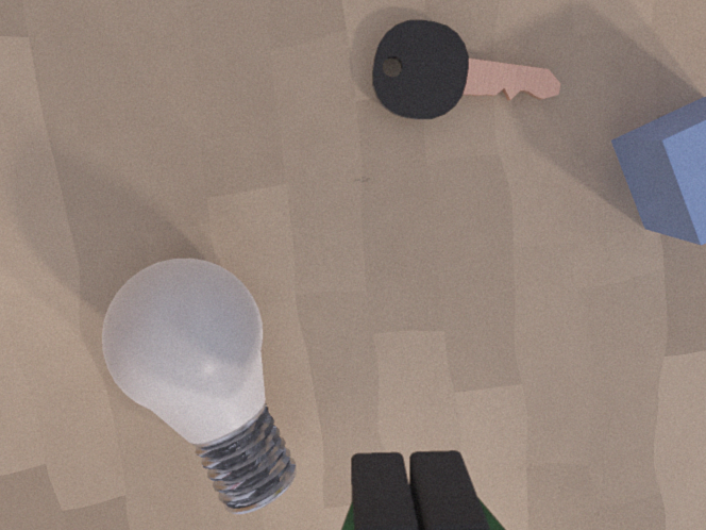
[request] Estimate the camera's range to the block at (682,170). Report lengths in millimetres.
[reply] 110 millimetres
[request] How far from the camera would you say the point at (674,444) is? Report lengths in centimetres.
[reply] 14.3 centimetres
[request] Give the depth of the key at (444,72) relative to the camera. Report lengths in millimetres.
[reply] 122 millimetres
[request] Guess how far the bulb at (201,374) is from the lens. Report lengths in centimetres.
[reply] 10.7 centimetres
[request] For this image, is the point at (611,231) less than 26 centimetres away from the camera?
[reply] Yes
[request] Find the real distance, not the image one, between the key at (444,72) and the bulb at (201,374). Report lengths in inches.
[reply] 2.9 inches
